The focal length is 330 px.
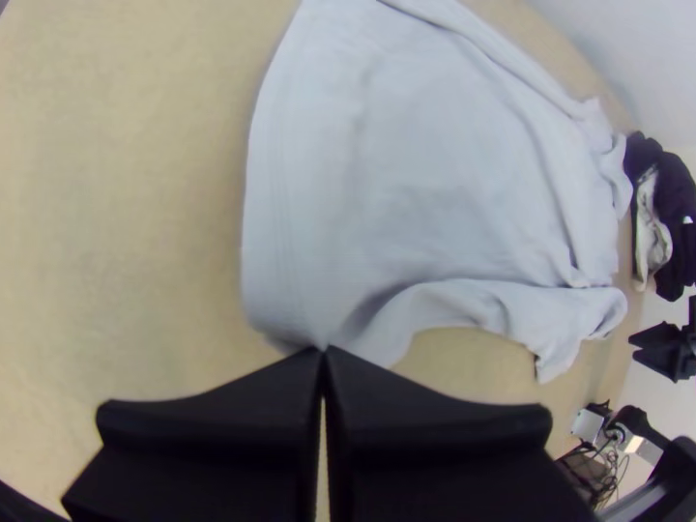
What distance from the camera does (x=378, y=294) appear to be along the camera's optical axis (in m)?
0.270

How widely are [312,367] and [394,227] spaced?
20.6 centimetres

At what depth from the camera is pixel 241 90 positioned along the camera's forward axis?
0.709 feet

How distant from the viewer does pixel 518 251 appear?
1.091 ft

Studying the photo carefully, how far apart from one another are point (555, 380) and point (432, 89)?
434mm

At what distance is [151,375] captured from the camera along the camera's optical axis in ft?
0.676

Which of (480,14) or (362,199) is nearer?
(362,199)

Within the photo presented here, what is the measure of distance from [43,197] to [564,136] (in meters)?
0.562

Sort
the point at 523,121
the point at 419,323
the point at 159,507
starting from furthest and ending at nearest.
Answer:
the point at 523,121, the point at 419,323, the point at 159,507

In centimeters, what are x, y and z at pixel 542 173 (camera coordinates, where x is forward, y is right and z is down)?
(34.6, 23.8, -10.6)

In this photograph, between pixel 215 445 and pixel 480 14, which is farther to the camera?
pixel 480 14

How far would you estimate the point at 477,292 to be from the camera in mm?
307

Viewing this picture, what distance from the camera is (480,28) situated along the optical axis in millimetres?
288

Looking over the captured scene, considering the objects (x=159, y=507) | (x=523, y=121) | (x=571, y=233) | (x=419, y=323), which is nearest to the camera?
(x=159, y=507)

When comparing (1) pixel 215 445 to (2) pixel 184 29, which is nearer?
(1) pixel 215 445

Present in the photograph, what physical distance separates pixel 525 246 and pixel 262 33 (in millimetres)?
335

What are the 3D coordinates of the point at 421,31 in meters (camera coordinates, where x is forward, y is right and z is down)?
(0.272, 0.079, -0.230)

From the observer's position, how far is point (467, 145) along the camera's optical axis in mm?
299

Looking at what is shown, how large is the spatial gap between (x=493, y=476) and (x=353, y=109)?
10.28 inches

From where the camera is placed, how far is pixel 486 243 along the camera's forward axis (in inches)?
12.39

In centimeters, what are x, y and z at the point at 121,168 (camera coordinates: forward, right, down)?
(18.8, -15.7, -6.6)

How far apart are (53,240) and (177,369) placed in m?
0.136

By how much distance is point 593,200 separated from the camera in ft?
1.306
